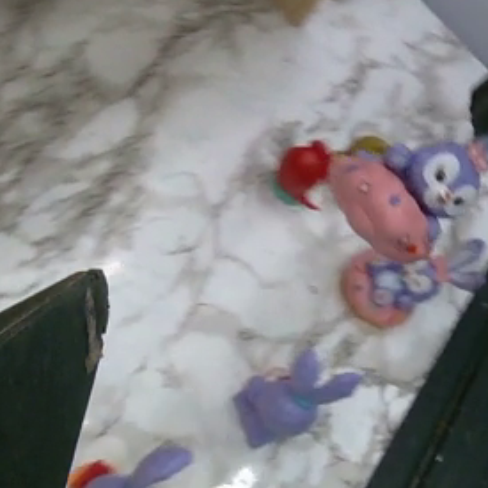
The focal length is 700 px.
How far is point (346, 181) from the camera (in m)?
0.292
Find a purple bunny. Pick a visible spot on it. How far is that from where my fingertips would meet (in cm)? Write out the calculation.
Where the fingertips would meet: at (297, 286), depth ~ 14.9 cm
Purple bunny: at (400, 286), depth ~ 51.5 cm
Forward = object depth - fingertip depth = 51.5 - 14.9 = 36.6 cm
Right of the fingertips ~ 6.0 cm
Down from the fingertips ~ 4.6 cm
Total distance = sqrt(forward**2 + right**2 + down**2) = sqrt(36.6**2 + 6.0**2 + 4.6**2) = 37.4 cm
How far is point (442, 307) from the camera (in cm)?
57.2
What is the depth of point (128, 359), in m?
0.408
